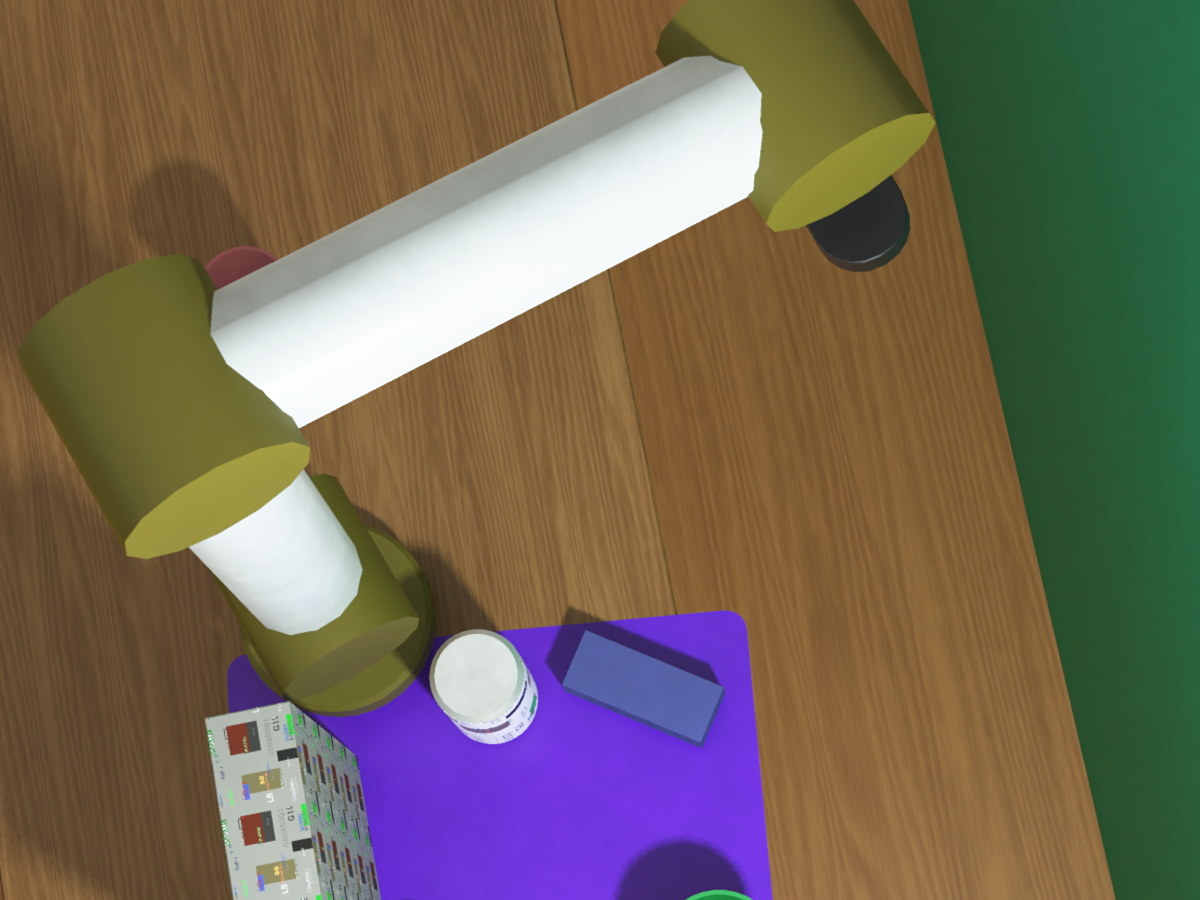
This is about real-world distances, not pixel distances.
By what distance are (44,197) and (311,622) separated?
1.666ft

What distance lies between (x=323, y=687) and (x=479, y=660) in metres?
0.11

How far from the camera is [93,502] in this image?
207.7cm

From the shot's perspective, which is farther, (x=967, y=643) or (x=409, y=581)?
(x=967, y=643)

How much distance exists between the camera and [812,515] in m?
2.75

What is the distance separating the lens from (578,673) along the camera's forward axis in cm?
198.6

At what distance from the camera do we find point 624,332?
9.200ft

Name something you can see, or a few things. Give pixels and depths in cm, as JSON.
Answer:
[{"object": "block", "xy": [643, 689], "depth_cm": 198.0}]

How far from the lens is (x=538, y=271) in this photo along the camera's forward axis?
144.2cm

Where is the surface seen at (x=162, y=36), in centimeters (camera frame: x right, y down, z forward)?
(-34.4, -32.5, 216.1)

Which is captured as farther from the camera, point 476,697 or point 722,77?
point 476,697

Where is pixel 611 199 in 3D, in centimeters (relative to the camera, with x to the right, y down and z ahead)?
(0.6, -13.2, 144.5)

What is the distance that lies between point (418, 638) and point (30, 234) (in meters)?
0.45

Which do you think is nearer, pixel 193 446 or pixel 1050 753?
pixel 193 446

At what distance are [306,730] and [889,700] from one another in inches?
40.51

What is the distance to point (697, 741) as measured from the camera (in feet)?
6.47

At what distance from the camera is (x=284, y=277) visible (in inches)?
55.70

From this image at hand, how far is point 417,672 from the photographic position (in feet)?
6.62
